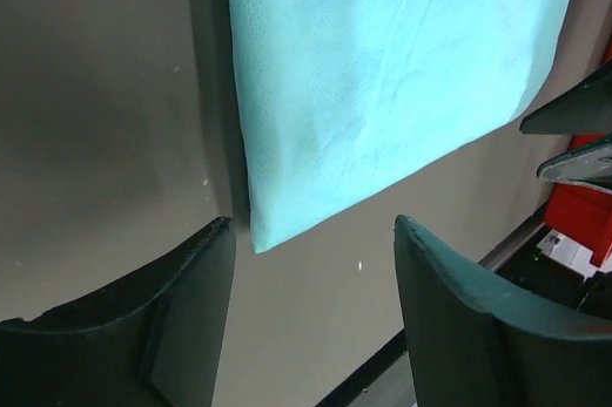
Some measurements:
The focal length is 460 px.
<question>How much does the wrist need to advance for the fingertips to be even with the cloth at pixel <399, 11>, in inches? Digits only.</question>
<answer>2.9</answer>
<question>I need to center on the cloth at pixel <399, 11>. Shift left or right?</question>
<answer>right</answer>
